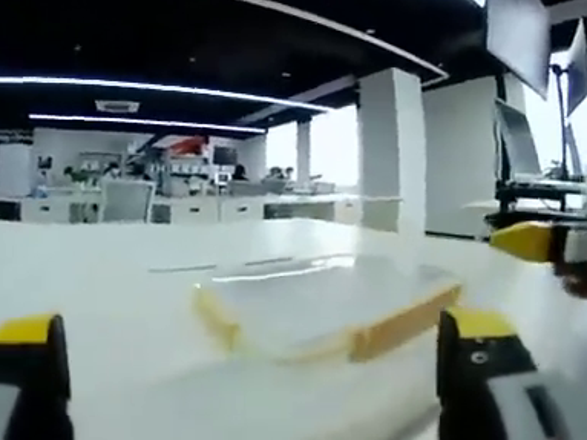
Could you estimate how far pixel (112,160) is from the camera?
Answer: 4.97 metres
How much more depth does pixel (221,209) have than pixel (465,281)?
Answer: 2.13 metres
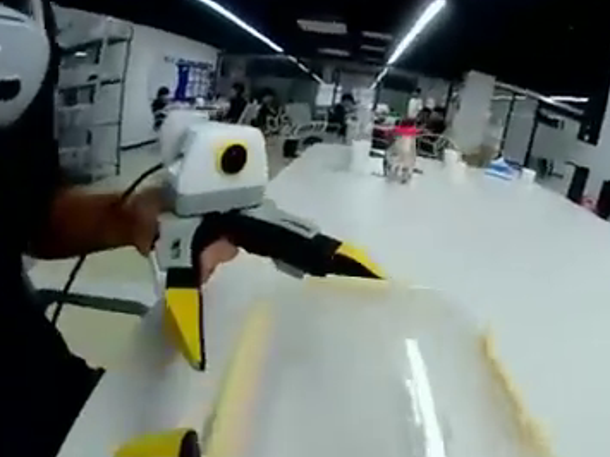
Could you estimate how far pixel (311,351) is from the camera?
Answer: 0.30 metres
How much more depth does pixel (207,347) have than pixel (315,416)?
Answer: 0.07 metres
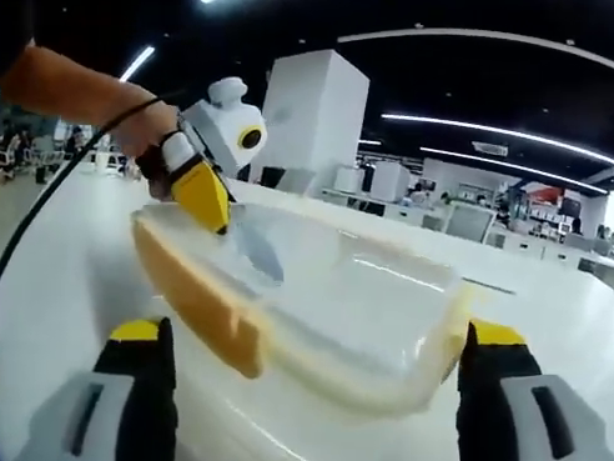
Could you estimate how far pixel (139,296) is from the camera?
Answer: 0.18 metres
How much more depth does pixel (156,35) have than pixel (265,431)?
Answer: 2.53 metres
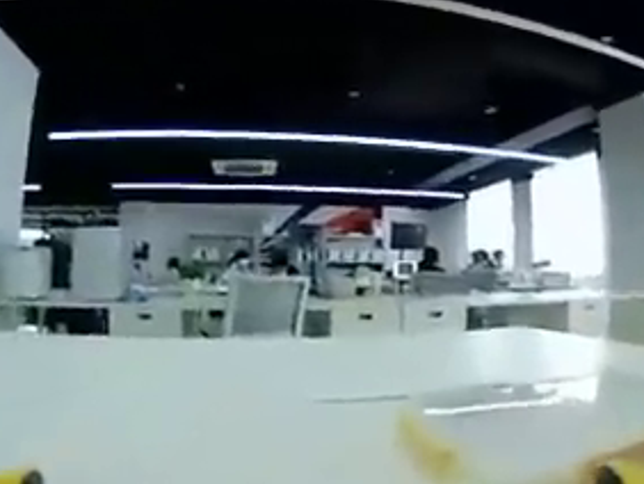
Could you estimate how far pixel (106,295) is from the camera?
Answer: 2.36 metres
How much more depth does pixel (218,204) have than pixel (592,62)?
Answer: 1.99 metres
